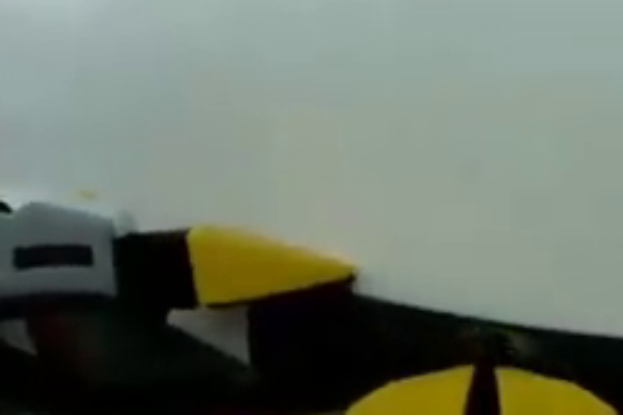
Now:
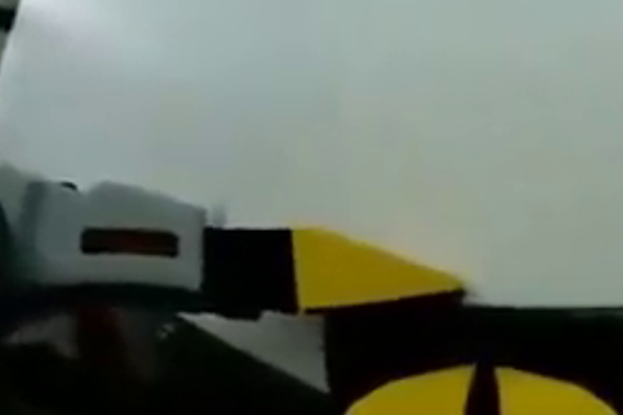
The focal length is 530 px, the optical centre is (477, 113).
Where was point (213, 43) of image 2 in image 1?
[137, 29]
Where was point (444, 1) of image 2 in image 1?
out of view
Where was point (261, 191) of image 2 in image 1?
[188, 181]
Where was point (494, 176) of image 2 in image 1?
[394, 172]
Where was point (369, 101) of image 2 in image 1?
[277, 92]
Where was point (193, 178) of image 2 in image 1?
[129, 167]
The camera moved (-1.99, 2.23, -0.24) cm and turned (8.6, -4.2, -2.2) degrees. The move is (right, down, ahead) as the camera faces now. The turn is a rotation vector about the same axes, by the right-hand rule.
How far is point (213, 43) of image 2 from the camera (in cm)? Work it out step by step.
In image 1: (137, 29)
Lens distortion: too large to triangulate
Depth by eye: about 24.7 cm
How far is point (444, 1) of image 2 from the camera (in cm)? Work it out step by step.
In image 1: out of view, so can't triangulate
Depth by eye: about 18.7 cm
